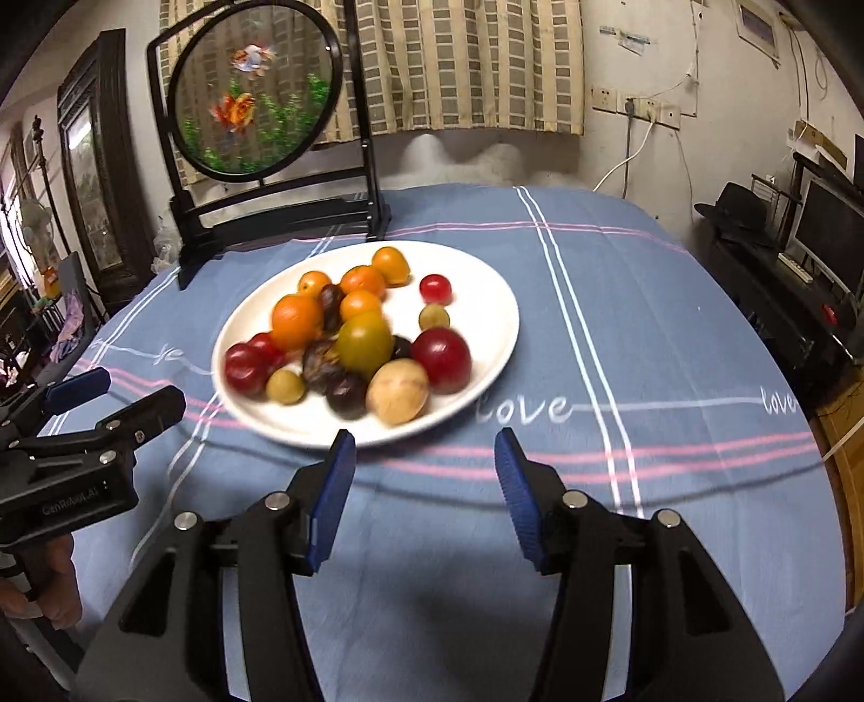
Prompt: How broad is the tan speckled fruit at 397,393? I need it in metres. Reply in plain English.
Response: The physical width of the tan speckled fruit at 397,393 comes out to 0.034 m.

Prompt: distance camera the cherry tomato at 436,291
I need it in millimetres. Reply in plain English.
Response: From the viewpoint of this photo, the cherry tomato at 436,291 is 288 mm away.

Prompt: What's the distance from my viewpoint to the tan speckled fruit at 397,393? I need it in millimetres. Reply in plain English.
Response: The depth of the tan speckled fruit at 397,393 is 186 mm.

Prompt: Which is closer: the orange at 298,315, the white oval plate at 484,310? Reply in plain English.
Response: From the camera's viewpoint, the closer of the orange at 298,315 and the white oval plate at 484,310 is the orange.

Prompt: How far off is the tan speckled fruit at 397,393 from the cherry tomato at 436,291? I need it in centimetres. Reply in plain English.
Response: Between the cherry tomato at 436,291 and the tan speckled fruit at 397,393, the distance is 13.0 cm.

